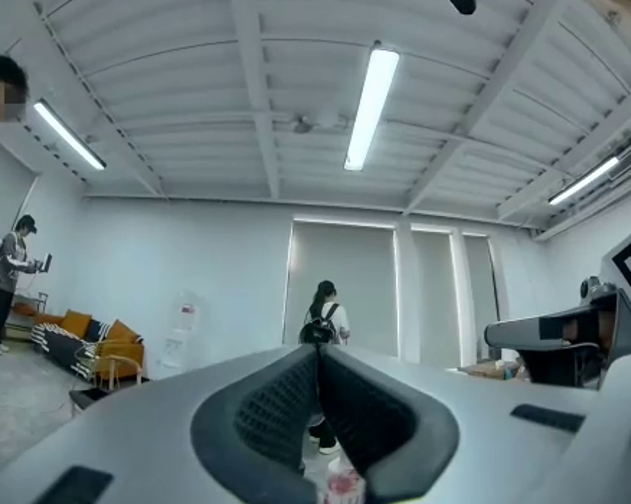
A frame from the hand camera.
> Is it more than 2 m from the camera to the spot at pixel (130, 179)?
Yes
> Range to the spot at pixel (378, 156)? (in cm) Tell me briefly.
The camera is separated from the spot at pixel (378, 156) by 254 cm.
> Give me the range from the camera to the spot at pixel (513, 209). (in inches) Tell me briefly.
The depth of the spot at pixel (513, 209) is 118 in.
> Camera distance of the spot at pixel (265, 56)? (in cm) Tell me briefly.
Along the camera's viewing axis, the spot at pixel (265, 56) is 140 cm out.
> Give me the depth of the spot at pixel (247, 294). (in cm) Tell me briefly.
The z-distance from the camera to the spot at pixel (247, 294) is 303 cm.
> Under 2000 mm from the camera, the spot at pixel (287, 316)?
No
